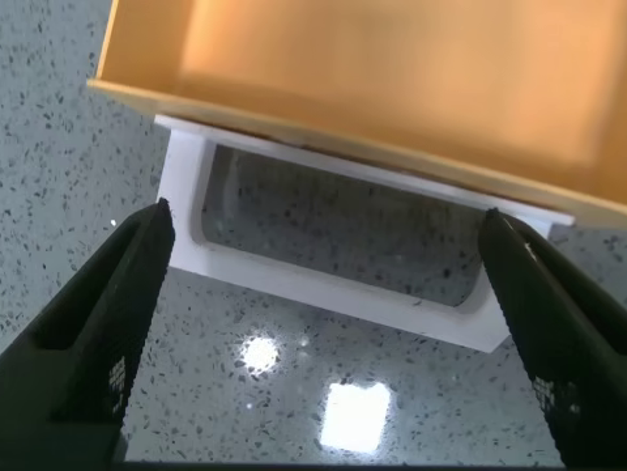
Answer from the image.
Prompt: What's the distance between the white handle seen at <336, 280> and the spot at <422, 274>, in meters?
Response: Somewhere around 0.047 m.

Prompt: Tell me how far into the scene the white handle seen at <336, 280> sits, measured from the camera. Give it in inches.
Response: Approximately 6.6 in.

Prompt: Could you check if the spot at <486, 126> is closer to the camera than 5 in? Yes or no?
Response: No

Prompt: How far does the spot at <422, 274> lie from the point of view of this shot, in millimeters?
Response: About 194 mm.

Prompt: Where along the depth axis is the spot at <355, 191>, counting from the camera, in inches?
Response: About 7.6 in.

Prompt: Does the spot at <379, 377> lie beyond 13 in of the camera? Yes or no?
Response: No

